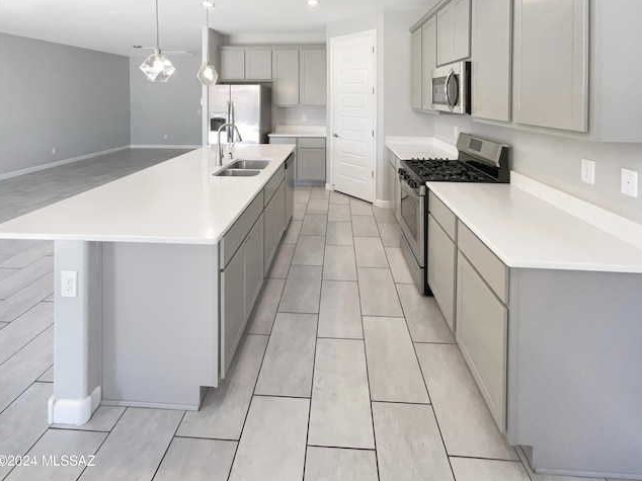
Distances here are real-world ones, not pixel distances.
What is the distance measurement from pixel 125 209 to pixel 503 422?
1.94 metres

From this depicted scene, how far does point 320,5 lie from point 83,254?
514 cm

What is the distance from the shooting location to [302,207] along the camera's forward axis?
657 centimetres

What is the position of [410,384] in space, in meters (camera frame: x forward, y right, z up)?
(2.33, 0.44, -0.70)

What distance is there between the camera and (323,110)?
869 centimetres

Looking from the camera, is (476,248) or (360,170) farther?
(360,170)

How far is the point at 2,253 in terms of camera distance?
4380mm

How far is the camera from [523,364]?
1706mm

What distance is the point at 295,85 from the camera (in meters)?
8.29

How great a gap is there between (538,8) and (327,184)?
579 centimetres

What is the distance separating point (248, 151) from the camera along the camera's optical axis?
16.7ft

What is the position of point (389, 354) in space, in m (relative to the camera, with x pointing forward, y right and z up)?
(2.63, 0.37, -0.63)

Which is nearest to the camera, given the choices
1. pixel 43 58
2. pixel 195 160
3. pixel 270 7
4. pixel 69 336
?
pixel 69 336

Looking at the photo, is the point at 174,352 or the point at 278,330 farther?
the point at 278,330

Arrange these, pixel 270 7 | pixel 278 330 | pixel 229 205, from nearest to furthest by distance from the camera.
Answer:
pixel 229 205, pixel 278 330, pixel 270 7

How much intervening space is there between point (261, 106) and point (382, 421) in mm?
6540

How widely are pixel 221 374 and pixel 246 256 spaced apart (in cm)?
74

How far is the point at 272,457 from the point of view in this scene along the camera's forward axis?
1.81 metres

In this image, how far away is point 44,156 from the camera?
9.49 metres

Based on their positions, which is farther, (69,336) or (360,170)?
(360,170)

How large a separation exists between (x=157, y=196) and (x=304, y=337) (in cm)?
117

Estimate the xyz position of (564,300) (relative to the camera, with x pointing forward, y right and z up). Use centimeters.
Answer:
(166, 84, -21)

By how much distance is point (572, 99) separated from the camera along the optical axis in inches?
71.8
